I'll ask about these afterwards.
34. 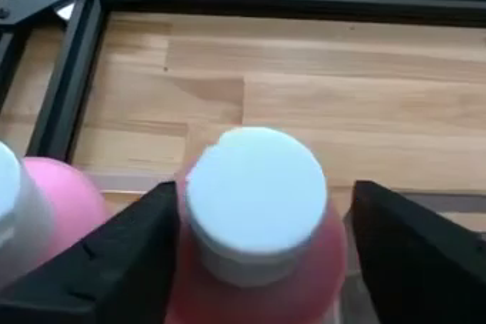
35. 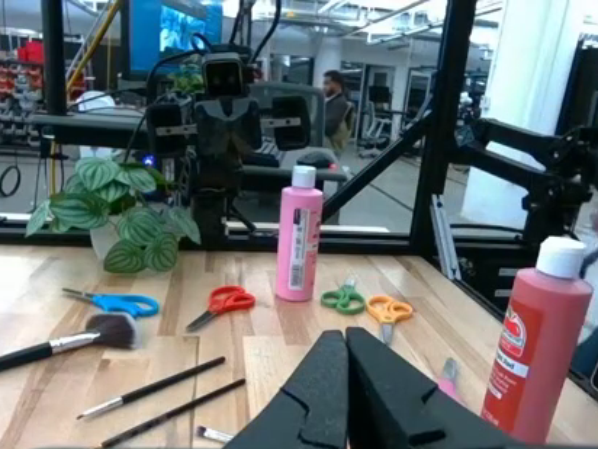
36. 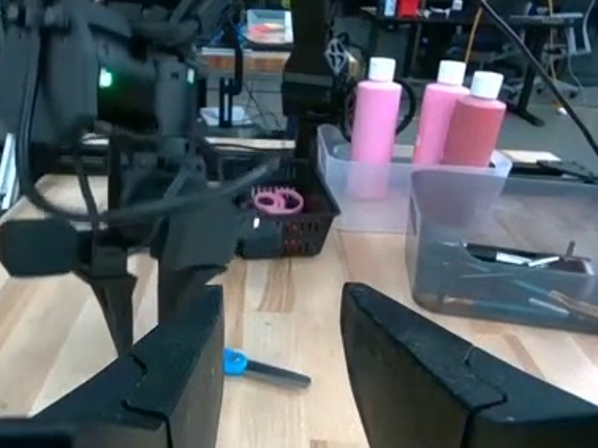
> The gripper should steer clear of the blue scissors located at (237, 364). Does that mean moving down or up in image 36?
up
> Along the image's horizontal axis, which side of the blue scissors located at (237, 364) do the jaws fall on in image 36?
right
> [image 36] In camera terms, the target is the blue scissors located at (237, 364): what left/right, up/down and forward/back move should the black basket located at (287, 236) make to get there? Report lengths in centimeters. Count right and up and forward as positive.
(-5, -9, -13)
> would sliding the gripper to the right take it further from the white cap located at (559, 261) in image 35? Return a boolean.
False
